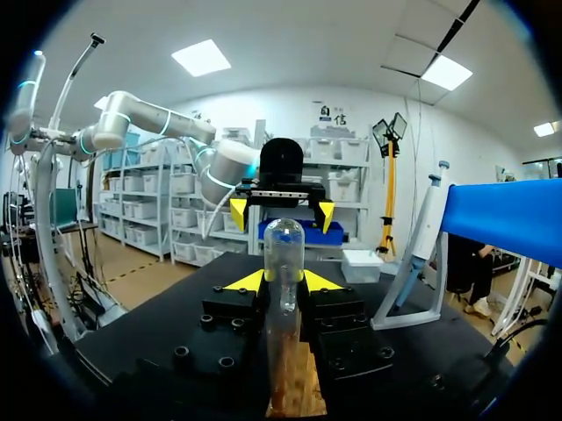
Along the viewing direction, how far away is the surface at column 390, row 103 in meters? Roughly 2.09m
Give me the depth of the surface at column 262, row 157. [meters] Roughly 0.28m
Looking at this photo, is the surface at column 276, row 92 farther from the camera than the surface at column 190, row 321? Answer yes or no. Yes
What is the direct line distance between the surface at column 241, row 139 and the surface at column 190, row 321 in meters? Roughly 2.03m
How far is the surface at column 241, row 139 from where the picture was taken in meters? Roughly 2.02m
